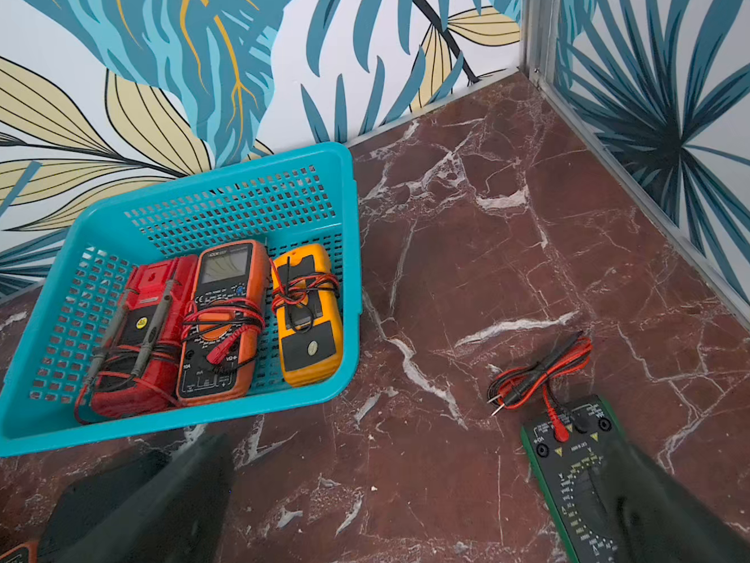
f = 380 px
1. How far ahead of your fingertips is the small yellow multimeter seen at 303,281, counting only the way the gripper faces?
296 mm
2. Which direction and how far sideways to align the fingertips with the orange multimeter seen at 224,319?
left: 204 mm
3. Is the small yellow multimeter seen at 303,281 left or right of the robot hand?
left
4. The orange multimeter seen at 224,319: still ahead of the fingertips after they advance 170 mm in the direction they face? Reply YES or NO.
YES
